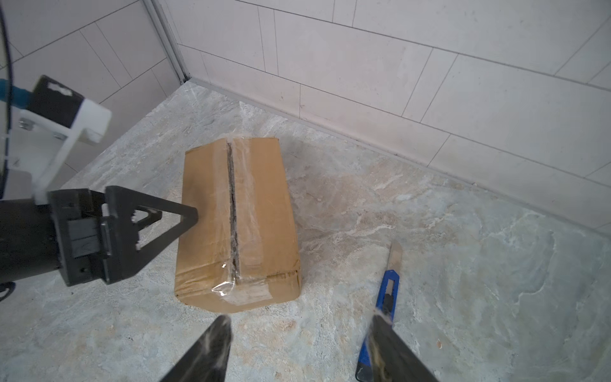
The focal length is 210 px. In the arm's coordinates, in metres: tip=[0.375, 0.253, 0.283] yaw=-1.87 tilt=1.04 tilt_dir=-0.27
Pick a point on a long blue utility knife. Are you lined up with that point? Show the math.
Long blue utility knife: pixel (389, 288)
Going straight down, the gripper lands at: (299, 347)
Error right in the image ≈ 0.148 m
Error up in the image ≈ 0.075 m
Image right, in the arm's axes = (cos(yaw), sin(yaw)) = (cos(-1.87), sin(-1.87)) = (-0.295, -0.956)
Image up, in the arm's axes = (-sin(yaw), cos(yaw)) = (0.956, -0.295)
Move = error right × image right + error up × image up = 0.148 × (-0.295, -0.956) + 0.075 × (0.956, -0.295) = (0.028, -0.164) m
Target = tip + move = (0.375, 0.253) + (0.028, -0.164) = (0.403, 0.089) m
Length of the move = √(0.028² + (-0.164)²) = 0.166 m
Lined up (within 0.02 m)? 0.166 ≥ 0.02, so no
